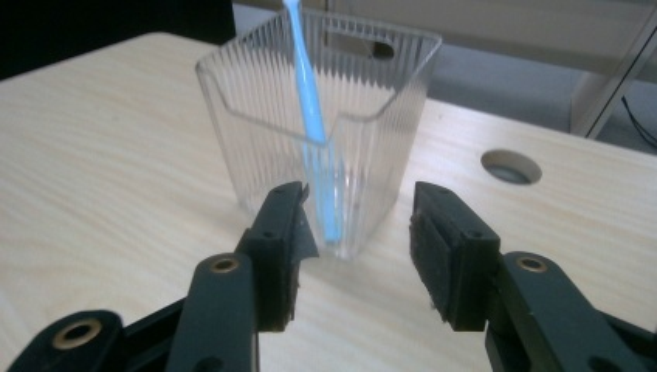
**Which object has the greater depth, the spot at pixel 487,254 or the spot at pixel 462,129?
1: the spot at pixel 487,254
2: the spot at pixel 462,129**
2

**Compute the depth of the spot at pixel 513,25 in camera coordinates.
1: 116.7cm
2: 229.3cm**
1

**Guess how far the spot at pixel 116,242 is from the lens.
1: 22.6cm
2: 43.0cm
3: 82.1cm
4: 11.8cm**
1

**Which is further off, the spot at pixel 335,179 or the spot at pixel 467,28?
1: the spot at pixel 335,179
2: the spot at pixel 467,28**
2

